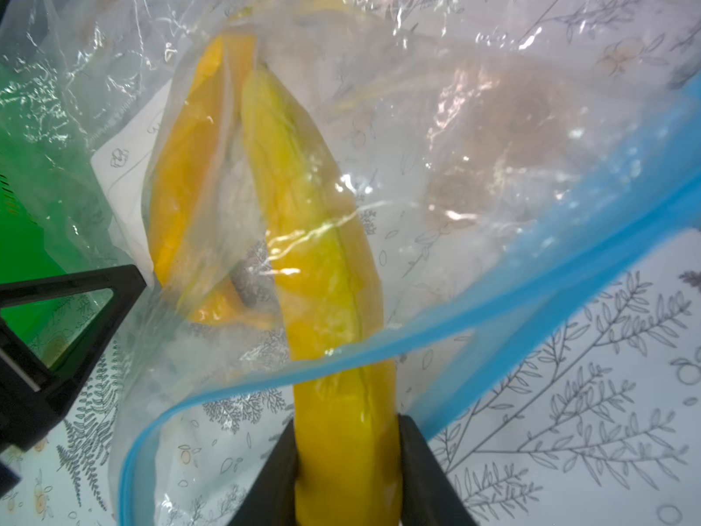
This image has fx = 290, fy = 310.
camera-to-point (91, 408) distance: 219 millimeters
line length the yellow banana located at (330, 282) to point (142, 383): 201 millimeters
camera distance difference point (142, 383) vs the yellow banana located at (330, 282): 125 millimeters
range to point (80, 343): 148 millimeters
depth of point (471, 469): 126 millimeters
